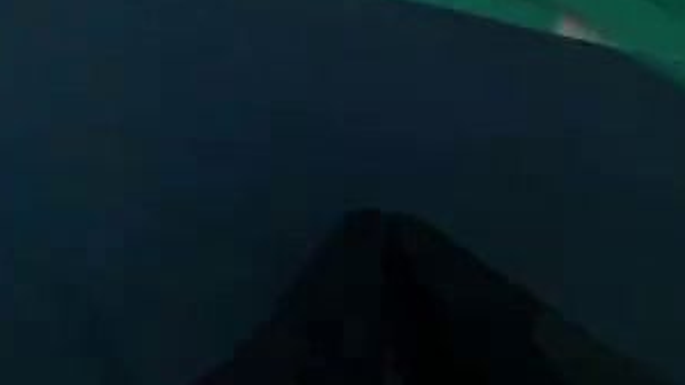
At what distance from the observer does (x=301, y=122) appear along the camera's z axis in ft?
0.360

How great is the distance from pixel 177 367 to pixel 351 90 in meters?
0.048

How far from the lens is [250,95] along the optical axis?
0.109m

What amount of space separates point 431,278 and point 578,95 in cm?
4.7

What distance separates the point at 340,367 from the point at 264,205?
0.050m

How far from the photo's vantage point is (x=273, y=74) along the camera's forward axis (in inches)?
4.27

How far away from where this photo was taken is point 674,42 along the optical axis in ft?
0.371

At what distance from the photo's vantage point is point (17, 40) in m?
0.105

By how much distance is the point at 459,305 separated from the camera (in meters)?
0.076

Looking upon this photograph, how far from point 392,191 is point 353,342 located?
0.047 meters

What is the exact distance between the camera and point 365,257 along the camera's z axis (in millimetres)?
88

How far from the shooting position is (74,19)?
10.5cm

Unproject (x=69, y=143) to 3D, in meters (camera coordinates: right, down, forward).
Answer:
(-0.040, -0.007, 0.107)

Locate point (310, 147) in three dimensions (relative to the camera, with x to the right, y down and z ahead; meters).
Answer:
(-0.005, -0.007, 0.110)

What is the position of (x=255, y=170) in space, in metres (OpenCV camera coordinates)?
(-0.013, -0.003, 0.110)

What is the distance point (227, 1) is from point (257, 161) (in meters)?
0.024

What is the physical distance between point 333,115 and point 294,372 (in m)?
0.054

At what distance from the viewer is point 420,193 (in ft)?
0.368
